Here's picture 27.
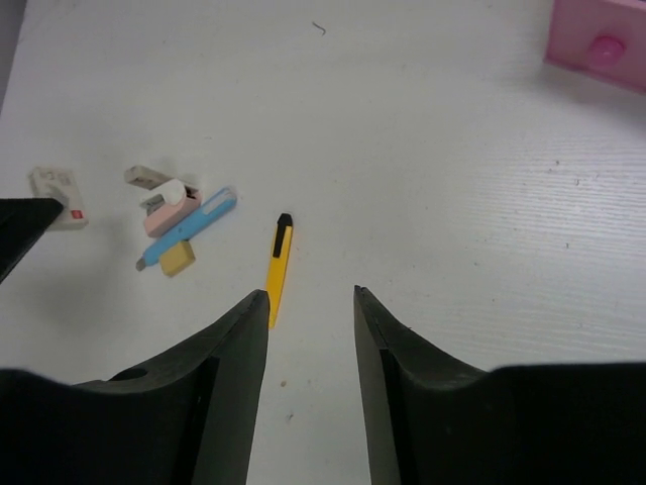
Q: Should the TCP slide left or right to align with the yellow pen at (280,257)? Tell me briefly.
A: Left for the yellow pen at (280,257).
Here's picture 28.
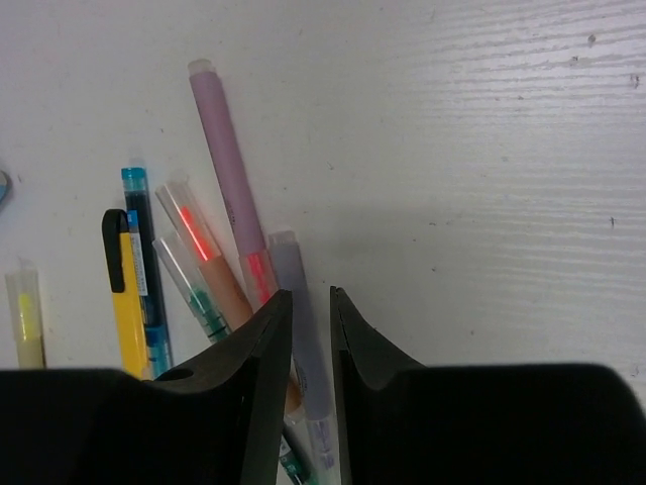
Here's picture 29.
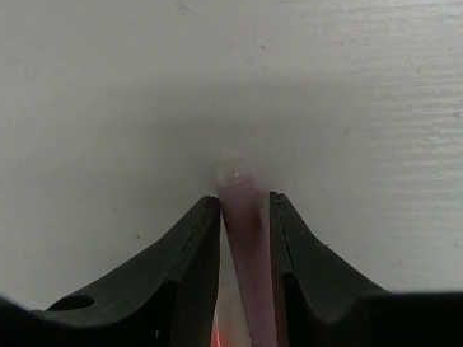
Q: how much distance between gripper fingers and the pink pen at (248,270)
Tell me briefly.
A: About 2.4 cm straight-line.
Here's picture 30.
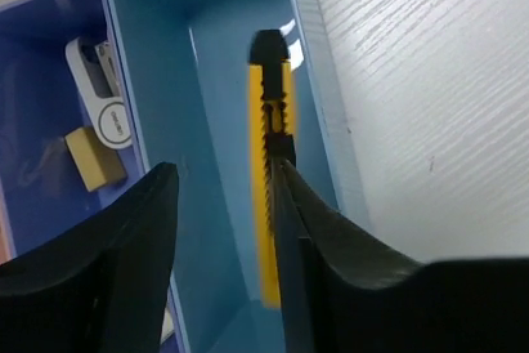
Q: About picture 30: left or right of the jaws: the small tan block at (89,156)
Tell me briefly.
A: Left!
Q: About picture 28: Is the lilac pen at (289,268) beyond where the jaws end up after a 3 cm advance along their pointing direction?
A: no
